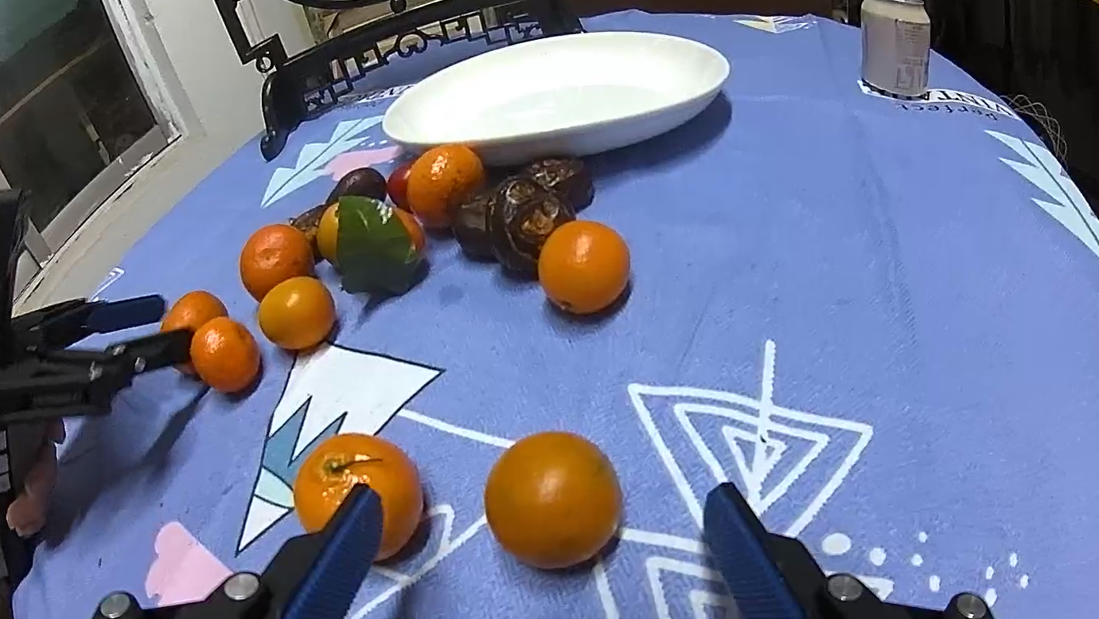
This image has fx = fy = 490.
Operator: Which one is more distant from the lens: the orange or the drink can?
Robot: The drink can
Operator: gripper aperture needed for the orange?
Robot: 0.036 meters
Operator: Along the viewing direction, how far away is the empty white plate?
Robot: 0.365 meters
